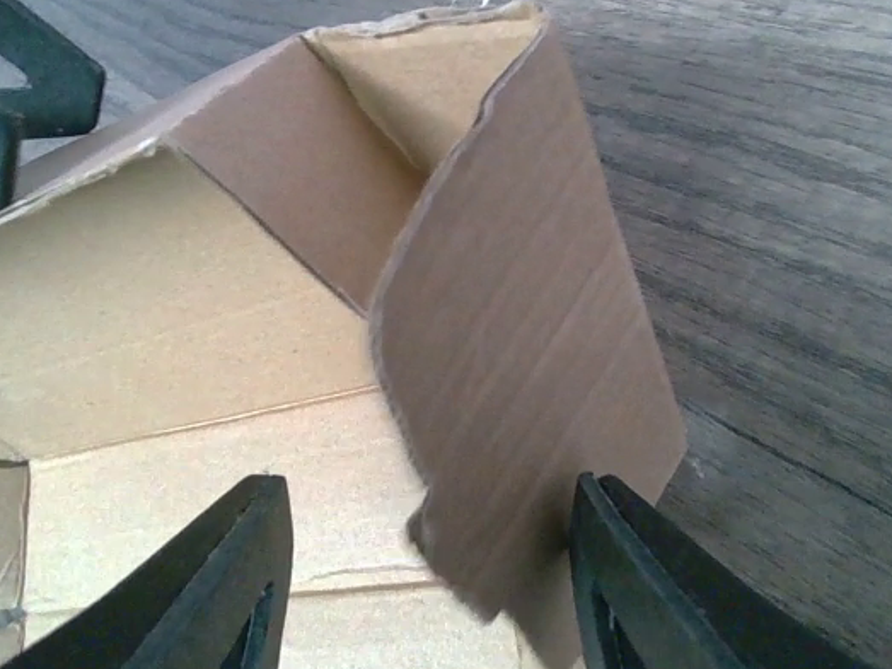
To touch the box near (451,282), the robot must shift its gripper 0.002 m to the right, 0.036 m up and 0.002 m forward.
